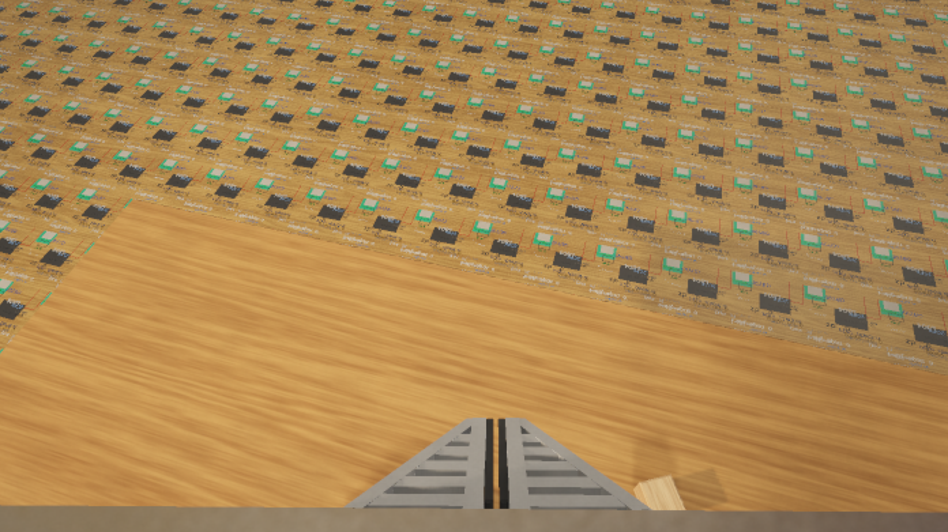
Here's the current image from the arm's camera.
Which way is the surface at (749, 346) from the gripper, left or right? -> The answer is right.
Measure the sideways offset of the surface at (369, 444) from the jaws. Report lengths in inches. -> From here, 3.5 inches left.
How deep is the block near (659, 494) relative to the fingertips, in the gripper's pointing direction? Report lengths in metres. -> 0.209 metres or so.
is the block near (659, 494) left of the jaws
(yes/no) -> No
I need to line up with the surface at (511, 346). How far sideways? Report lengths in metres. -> Maybe 0.014 metres right.
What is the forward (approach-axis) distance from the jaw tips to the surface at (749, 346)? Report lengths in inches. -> Approximately 12.0 inches.
